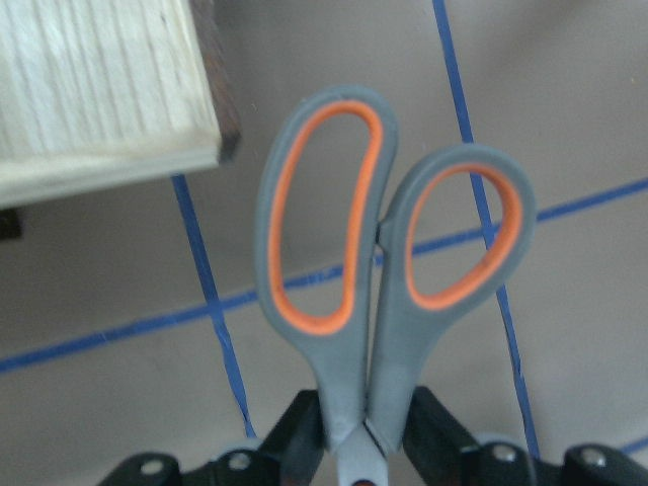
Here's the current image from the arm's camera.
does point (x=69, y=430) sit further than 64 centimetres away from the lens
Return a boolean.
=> false
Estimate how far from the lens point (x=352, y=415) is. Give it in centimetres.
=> 13.3 centimetres
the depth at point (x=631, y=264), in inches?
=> 17.2 inches
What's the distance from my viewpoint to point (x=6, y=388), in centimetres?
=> 34.7 centimetres
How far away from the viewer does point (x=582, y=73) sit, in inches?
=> 16.4 inches
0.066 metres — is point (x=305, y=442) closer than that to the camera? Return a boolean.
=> false
